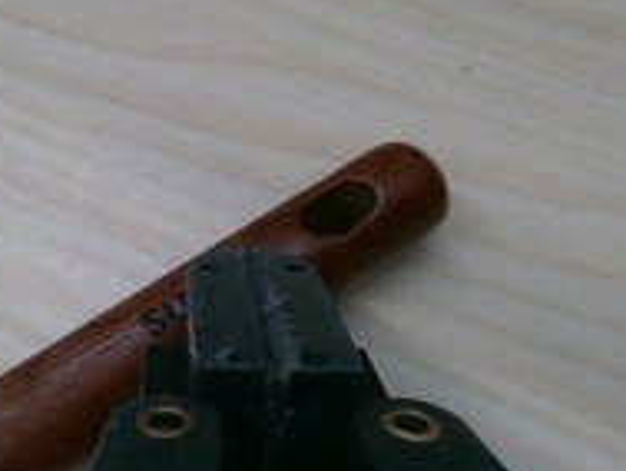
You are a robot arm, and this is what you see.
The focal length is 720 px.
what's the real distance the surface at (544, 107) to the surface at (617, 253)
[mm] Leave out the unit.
35
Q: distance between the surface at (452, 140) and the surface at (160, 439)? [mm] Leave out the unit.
101
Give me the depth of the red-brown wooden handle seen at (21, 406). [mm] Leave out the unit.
87
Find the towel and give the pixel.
Not in this picture
